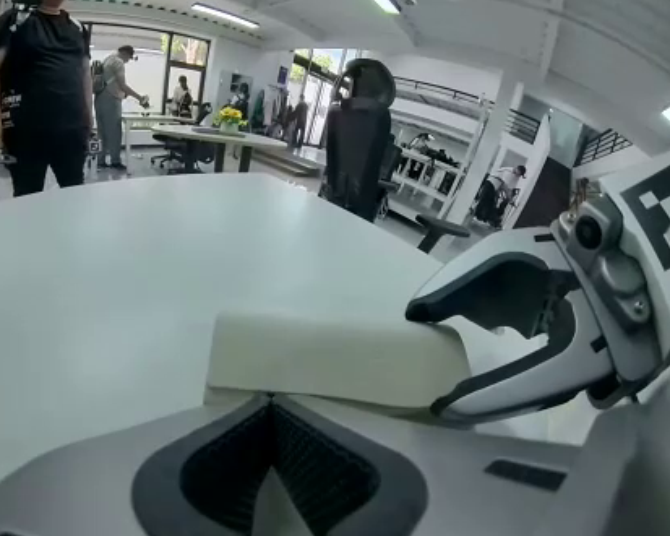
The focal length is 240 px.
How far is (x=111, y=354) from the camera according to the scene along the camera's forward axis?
0.311 feet

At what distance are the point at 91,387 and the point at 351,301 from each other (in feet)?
0.667

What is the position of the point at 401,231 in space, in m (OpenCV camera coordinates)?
(0.945, -0.512, 3.541)

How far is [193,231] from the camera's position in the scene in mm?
239

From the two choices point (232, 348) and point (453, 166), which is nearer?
point (232, 348)

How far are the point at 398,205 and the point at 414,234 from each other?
575 millimetres

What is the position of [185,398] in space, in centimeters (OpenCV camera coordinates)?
(-7.1, 6.7, 9.7)

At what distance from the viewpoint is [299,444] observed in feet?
0.266

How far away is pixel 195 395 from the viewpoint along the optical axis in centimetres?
10.1

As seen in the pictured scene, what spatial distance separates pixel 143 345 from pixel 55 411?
6.2 cm

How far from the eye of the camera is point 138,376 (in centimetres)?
9.4

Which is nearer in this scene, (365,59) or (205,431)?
(205,431)

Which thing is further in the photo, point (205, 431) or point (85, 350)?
point (85, 350)

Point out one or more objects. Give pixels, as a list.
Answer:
- case (322, 361)

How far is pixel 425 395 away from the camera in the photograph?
0.430ft

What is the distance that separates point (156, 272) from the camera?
165mm

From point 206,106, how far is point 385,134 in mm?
3573

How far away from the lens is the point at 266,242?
269mm
